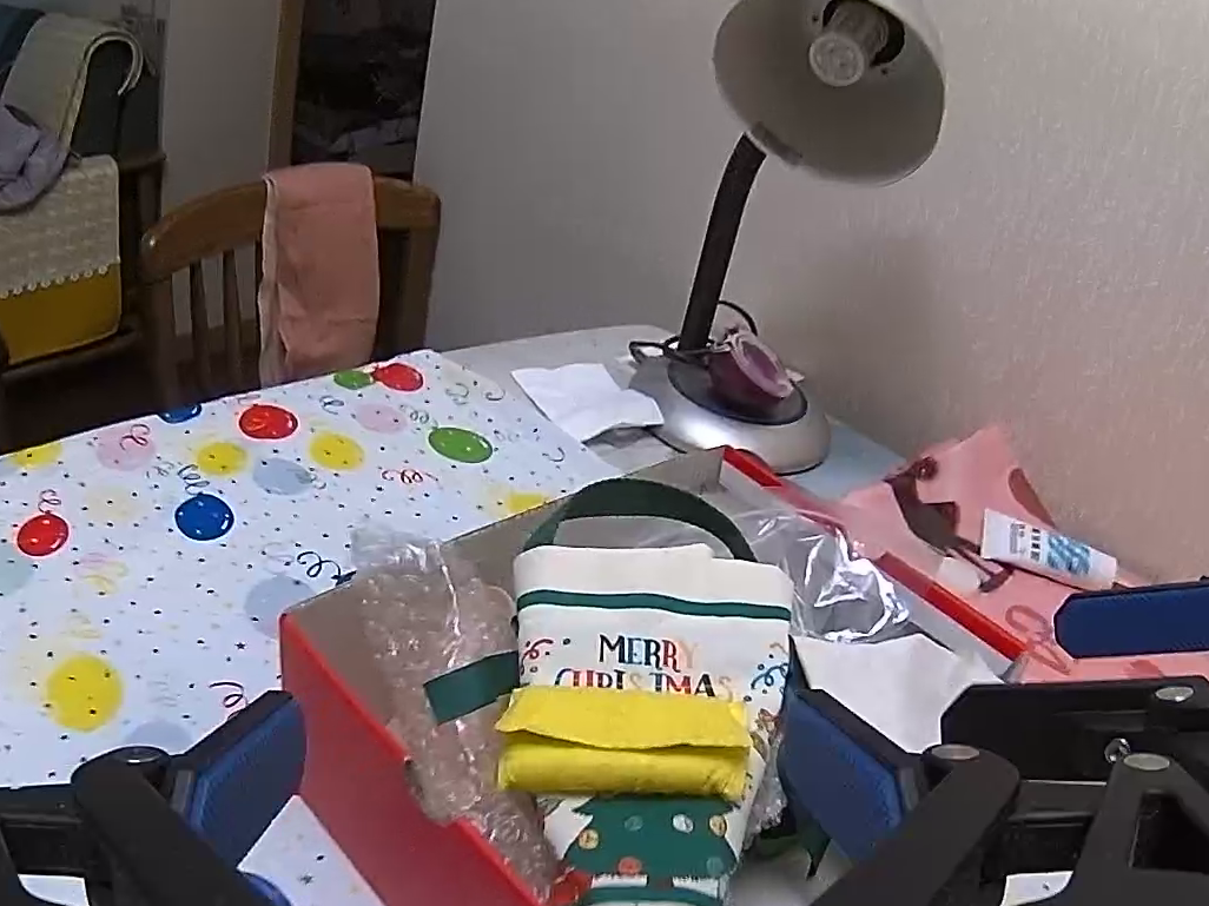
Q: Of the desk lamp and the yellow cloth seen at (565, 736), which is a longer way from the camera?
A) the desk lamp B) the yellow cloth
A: A) the desk lamp
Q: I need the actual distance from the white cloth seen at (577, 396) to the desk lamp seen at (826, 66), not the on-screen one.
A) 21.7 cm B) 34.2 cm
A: B) 34.2 cm
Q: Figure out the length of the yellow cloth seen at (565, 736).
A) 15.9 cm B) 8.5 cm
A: B) 8.5 cm
